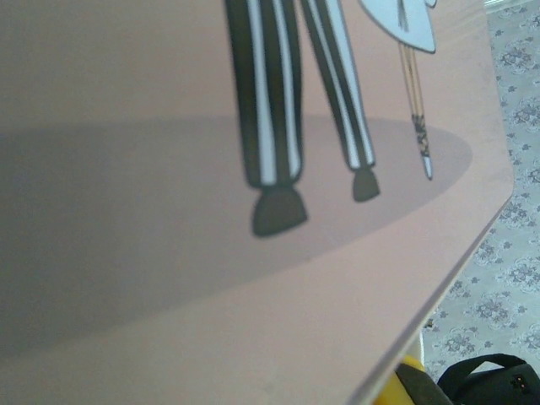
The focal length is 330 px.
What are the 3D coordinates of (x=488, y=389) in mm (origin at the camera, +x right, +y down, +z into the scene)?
(140, 122, 214)

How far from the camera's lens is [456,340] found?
61.3 centimetres

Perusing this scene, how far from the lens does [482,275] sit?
2.006 ft

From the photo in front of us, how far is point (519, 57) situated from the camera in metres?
0.62

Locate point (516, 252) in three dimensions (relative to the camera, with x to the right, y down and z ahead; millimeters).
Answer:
(444, 91, 599)

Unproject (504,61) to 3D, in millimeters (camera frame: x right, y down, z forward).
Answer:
(441, -272, 628)

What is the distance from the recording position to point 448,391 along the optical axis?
22.4 centimetres

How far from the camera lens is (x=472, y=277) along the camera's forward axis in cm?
61.6

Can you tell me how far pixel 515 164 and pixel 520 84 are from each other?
0.495 feet

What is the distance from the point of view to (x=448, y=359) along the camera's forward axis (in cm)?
61.2

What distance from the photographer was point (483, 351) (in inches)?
23.55

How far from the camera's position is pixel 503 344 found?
1.938ft

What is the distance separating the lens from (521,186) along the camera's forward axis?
1.985 feet

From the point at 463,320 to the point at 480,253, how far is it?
12.9cm
